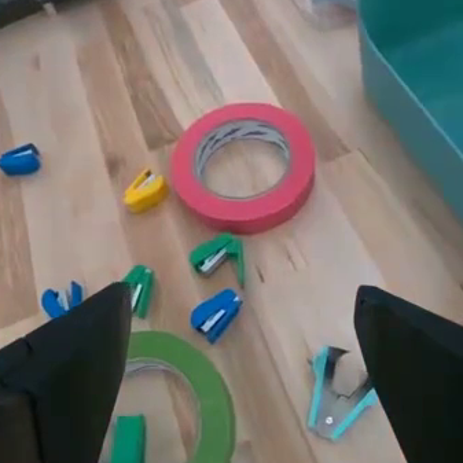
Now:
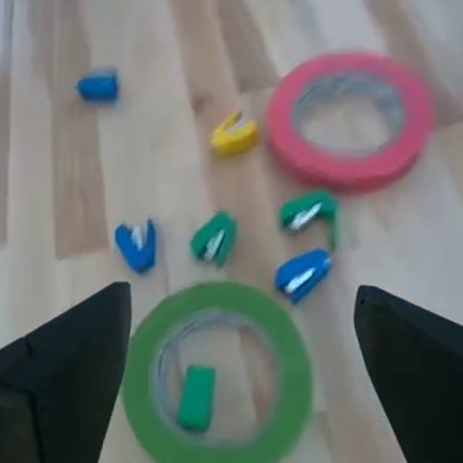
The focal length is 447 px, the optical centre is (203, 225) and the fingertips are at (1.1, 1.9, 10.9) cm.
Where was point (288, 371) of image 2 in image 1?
[207, 410]
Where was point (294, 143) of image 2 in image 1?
[198, 192]
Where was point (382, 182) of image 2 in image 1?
[280, 218]
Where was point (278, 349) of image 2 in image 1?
[197, 390]
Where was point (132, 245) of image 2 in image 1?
[59, 307]
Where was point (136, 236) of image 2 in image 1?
[62, 299]
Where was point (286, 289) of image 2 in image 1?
[202, 330]
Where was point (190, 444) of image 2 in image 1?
out of view
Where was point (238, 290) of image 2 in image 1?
[159, 337]
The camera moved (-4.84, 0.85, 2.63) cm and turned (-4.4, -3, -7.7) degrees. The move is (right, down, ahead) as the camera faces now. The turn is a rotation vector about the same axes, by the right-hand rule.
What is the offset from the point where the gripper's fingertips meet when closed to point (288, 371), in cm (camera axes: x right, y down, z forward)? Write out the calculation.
Match in image 1: (207, 410)
Lens distortion: small
With the camera's turn undone = (207, 410) rotated by (4.4, 3, 7.7) degrees = (208, 372)
Parallax in x = 208 - 288 = -80 px
Pixels from centre = 208 - 203 = 5 px
Depth = (focal length * move right - pixels from centre * move ahead) / parallax = (447 * (-4.84) - 5 * 2.63) / (-80) = (-2163.48 - 13.15) / (-80) = -2176.63 / (-80) = 27.2 cm
Right of the camera = (x - centre x) * depth / focal length = (288 - 203) * 27.2 / 447 = 5.2 cm
Down from the camera = (y - centre y) * depth / focal length = (371 - 225) * 27.2 / 447 = 8.9 cm
Offset = (right, down, depth) - fingertips = (5.2, 8.9, 27.2) - (1.1, 1.9, 10.9) = (4.1, 7.0, 16.3) cm
Is that point where the fingertips would close? no
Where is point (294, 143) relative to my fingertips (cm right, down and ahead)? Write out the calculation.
Match in image 1: (198, 192)
Lens distortion: small
With the camera's turn undone = (198, 192) rotated by (4.4, 3, 7.7) degrees = (228, 158)
Parallax in x = 228 - 294 = -66 px
Pixels from centre = 228 - 203 = 25 px
Depth = (focal length * move right - pixels from centre * move ahead) / parallax = (447 * (-4.84) - 25 * 2.63) / (-66) = (-2163.48 - 65.75) / (-66) = -2229.23 / (-66) = 33.8 cm
Right of the camera = (x - centre x) * depth / focal length = (294 - 203) * 33.8 / 447 = 6.9 cm
Down from the camera = (y - centre y) * depth / focal length = (143 - 225) * 33.8 / 447 = -6.2 cm
Offset = (right, down, depth) - fingertips = (6.9, -6.2, 33.8) - (1.1, 1.9, 10.9) = (5.8, -8.1, 22.9) cm
Is that point where the fingertips would close? no
